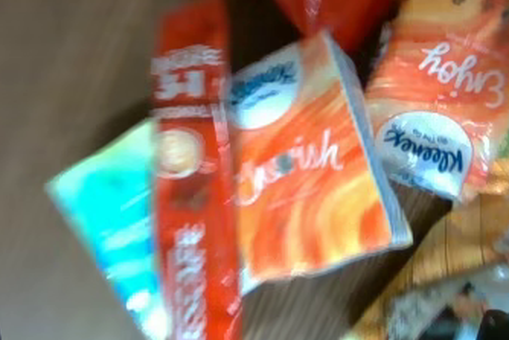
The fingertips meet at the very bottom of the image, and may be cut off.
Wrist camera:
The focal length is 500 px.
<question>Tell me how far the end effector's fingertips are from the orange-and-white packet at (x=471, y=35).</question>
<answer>~12.4 centimeters</answer>
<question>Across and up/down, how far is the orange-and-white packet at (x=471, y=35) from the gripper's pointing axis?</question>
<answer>7.6 centimeters right, then 3.9 centimeters up</answer>
